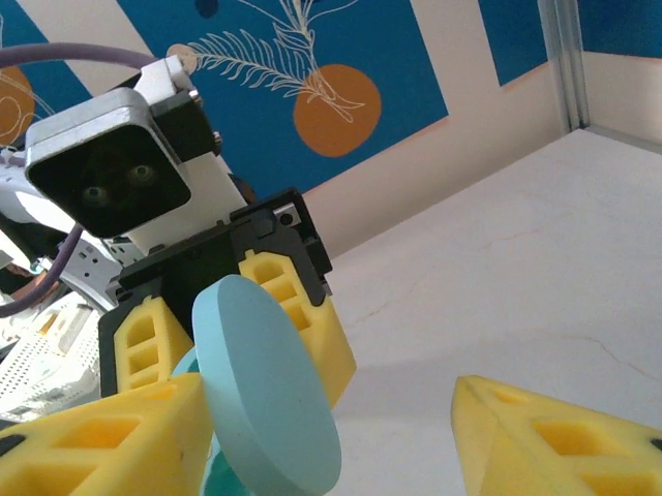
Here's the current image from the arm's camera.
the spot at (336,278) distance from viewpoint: 75.2 cm
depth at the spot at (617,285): 48.5 cm
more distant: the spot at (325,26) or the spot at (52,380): the spot at (52,380)
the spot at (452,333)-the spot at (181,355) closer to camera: the spot at (181,355)
